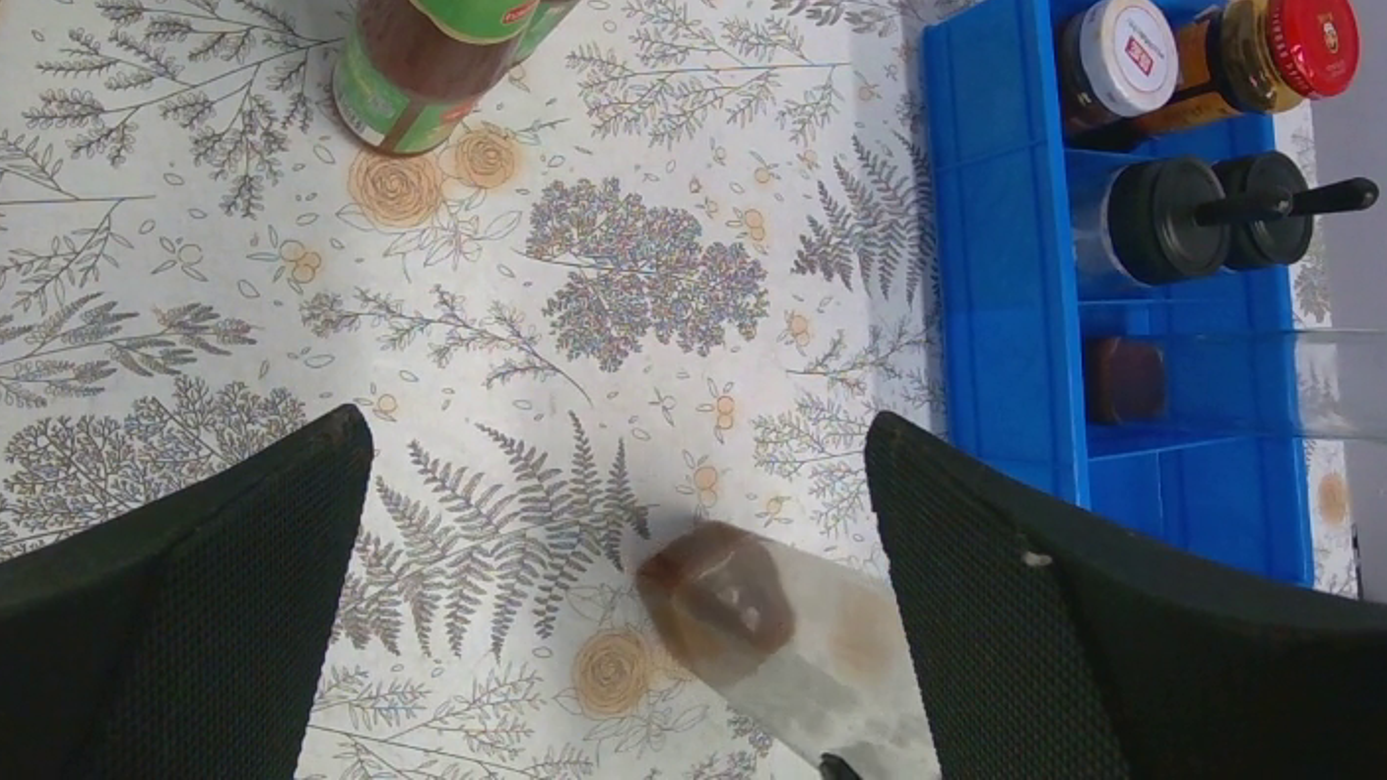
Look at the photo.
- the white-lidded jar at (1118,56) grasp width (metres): 0.067
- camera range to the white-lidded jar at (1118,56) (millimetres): 410
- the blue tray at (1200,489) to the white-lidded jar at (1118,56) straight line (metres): 0.283
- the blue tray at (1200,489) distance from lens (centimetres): 51.9
